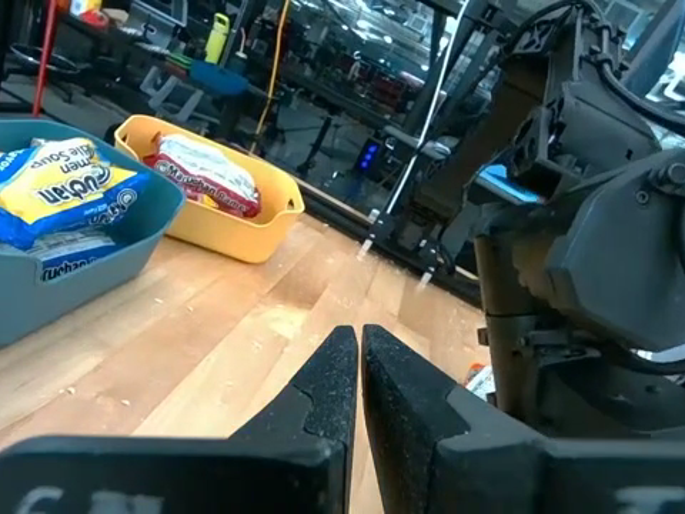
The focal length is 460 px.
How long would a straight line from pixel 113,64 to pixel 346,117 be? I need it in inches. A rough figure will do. The distance is about 66 inches.
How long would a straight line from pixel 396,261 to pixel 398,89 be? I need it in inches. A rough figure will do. The distance is about 112 inches.
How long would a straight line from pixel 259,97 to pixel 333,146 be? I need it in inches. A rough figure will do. The distance is about 52 inches.
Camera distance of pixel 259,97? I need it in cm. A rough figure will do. Depth: 217 centimeters.
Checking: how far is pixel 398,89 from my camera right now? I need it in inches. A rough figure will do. It's 131 inches away.
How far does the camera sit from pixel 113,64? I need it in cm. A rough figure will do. It's roughly 309 centimeters from the lens.
